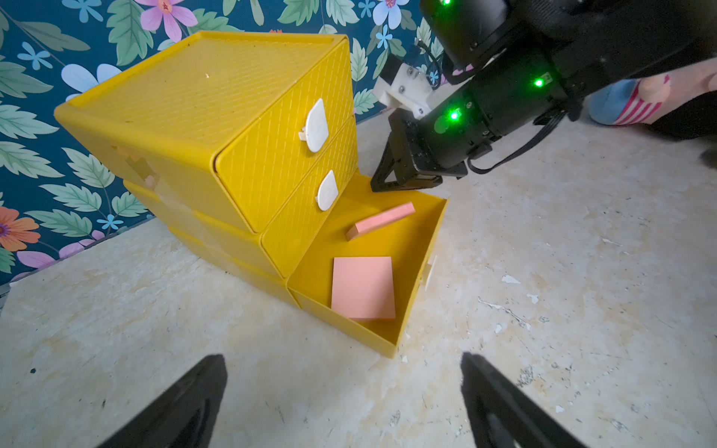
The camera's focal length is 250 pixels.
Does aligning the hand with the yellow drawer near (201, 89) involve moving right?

no

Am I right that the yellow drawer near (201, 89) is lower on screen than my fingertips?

no

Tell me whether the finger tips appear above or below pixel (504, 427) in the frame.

above

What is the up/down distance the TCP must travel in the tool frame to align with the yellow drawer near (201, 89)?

89 mm up

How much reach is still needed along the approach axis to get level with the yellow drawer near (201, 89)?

172 mm

